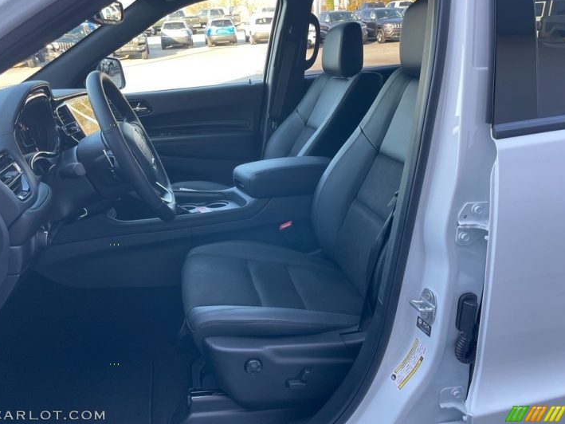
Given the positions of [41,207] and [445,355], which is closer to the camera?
[445,355]

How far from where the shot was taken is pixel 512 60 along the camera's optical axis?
3.72 feet

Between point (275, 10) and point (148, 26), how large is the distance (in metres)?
0.77

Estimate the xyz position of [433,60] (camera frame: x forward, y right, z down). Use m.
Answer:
(1.16, 0.30, -0.30)

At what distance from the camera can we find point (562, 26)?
1271 millimetres

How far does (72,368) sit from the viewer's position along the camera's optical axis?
2.12 m

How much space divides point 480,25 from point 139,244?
5.46 ft

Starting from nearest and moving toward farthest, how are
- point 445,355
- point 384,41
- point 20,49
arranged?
point 20,49 → point 445,355 → point 384,41

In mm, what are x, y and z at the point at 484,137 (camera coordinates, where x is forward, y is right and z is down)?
(1115, 379, -140)

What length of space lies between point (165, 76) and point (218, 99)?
13.9 inches

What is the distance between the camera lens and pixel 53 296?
239cm

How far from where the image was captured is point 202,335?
5.15 ft

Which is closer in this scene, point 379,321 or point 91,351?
point 379,321

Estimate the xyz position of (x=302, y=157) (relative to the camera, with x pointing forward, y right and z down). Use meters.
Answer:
(2.61, 0.09, -0.24)

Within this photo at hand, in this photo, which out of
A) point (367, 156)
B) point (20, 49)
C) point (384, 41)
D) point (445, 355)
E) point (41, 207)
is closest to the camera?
point (20, 49)

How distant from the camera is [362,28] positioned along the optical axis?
278 cm

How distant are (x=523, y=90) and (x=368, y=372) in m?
0.68

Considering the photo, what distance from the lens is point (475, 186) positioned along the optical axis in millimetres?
1128

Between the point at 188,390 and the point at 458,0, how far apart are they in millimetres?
1264

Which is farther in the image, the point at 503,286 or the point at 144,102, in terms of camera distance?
the point at 144,102

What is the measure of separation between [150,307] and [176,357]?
0.35 m

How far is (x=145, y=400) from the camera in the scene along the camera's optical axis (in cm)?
195

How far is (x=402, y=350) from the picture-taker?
1294 mm
